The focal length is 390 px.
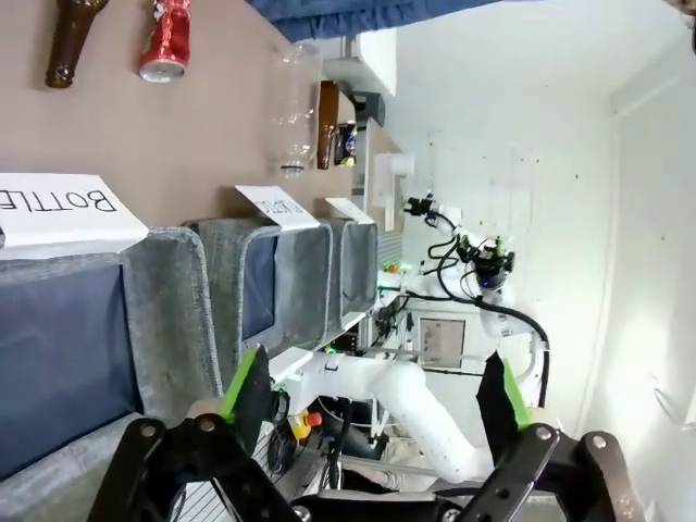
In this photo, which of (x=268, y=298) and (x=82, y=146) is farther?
(x=268, y=298)

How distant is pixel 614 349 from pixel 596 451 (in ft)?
11.565

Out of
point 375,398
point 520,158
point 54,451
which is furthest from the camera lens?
point 520,158

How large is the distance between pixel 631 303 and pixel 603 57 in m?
1.901

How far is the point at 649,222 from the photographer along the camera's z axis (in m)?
2.275

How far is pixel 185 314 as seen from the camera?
380 millimetres

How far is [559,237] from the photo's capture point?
3120mm

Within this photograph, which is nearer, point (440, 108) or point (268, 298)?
point (268, 298)

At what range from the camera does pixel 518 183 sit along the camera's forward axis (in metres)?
3.182

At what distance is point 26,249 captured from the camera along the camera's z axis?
201 millimetres

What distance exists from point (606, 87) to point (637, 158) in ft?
2.207

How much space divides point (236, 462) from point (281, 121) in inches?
26.68

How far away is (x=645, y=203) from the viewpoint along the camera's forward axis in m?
2.338

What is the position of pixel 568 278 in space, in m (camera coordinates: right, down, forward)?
(1.954, 0.108, 3.140)

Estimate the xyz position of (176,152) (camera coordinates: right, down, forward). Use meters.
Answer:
(-0.209, -0.139, 0.436)

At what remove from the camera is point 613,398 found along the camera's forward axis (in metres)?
2.637

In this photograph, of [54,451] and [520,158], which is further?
[520,158]

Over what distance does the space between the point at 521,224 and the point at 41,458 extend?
351.9 cm

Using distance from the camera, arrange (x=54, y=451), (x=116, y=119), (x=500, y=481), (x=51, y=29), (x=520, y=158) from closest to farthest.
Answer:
1. (x=500, y=481)
2. (x=51, y=29)
3. (x=54, y=451)
4. (x=116, y=119)
5. (x=520, y=158)

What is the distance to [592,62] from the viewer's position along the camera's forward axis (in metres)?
2.272

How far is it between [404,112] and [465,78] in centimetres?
66.0

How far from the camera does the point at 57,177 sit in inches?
10.28

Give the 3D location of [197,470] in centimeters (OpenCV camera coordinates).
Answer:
(-4.0, 5.3, 8.9)
